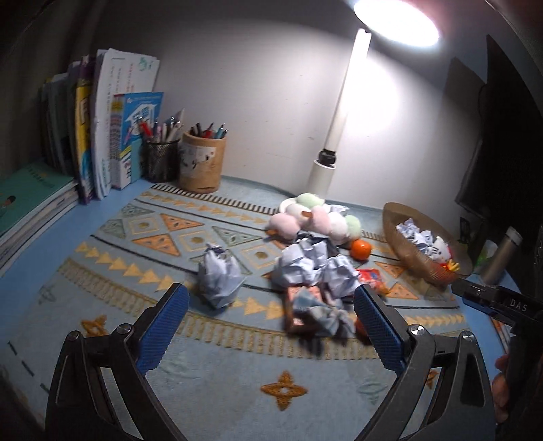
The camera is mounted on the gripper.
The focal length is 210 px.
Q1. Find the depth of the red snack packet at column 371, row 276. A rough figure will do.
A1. 0.28 metres

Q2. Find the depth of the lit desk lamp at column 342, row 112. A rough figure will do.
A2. 0.33 metres

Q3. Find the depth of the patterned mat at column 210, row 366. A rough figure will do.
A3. 0.16 metres

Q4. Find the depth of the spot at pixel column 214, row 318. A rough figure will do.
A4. 0.21 metres

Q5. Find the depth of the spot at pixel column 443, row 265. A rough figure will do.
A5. 0.32 metres

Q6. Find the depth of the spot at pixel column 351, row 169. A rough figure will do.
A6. 0.46 metres

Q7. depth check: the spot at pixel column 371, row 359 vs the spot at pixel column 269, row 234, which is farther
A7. the spot at pixel column 269, row 234

